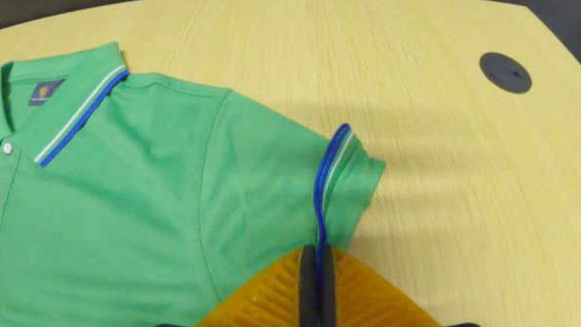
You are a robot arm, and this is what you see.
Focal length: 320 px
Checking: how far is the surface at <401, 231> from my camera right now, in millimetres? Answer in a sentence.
From where the picture was taken, the surface at <401, 231> is about 155 millimetres away.
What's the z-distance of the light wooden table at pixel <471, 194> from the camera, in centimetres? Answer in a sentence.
The camera is separated from the light wooden table at pixel <471, 194> by 16 centimetres.
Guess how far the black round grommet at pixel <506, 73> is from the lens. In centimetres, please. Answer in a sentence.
The black round grommet at pixel <506, 73> is at a depth of 22 centimetres.
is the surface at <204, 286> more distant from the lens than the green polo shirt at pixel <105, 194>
No
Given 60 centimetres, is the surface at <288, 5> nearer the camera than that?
Yes
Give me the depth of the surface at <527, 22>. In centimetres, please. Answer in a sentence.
The surface at <527, 22> appears at a camera distance of 27 centimetres.
